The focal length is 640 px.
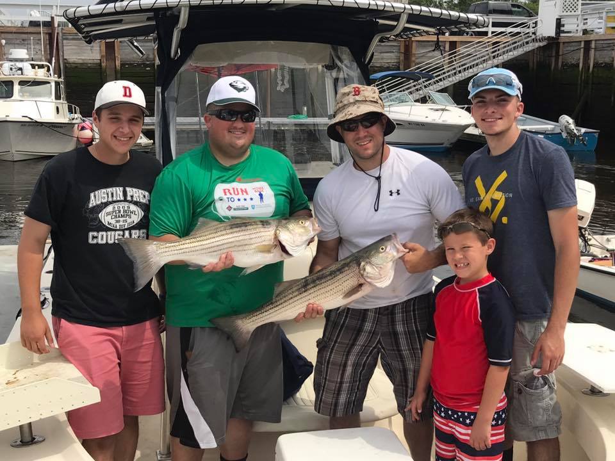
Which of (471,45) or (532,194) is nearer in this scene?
(532,194)

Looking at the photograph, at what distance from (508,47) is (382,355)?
1040 inches

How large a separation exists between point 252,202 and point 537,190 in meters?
1.22

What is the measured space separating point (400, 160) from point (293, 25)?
169 centimetres

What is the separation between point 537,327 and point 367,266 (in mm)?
768

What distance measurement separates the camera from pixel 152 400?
3105 mm

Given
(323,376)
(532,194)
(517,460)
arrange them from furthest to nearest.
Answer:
(517,460), (323,376), (532,194)

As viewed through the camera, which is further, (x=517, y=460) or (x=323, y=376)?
(x=517, y=460)

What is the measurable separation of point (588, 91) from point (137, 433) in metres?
27.3

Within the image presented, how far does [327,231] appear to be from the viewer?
3.10 metres

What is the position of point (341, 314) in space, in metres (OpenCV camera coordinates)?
(0.17, 0.41, 3.12)

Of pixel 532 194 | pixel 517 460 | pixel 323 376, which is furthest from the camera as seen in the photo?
pixel 517 460

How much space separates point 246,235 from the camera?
2.69m

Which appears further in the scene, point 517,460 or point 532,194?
point 517,460

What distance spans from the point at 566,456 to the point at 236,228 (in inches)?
95.8

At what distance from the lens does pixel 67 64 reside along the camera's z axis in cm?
2866

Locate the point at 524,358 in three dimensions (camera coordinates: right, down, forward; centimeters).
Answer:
(93, 55, 274)

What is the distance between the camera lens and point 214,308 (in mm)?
2885

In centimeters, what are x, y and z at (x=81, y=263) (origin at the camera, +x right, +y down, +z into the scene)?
(-102, 15, 288)

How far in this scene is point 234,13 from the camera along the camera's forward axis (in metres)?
3.97

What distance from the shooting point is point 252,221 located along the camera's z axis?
8.91ft

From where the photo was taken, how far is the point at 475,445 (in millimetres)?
2637

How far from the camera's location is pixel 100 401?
289 centimetres
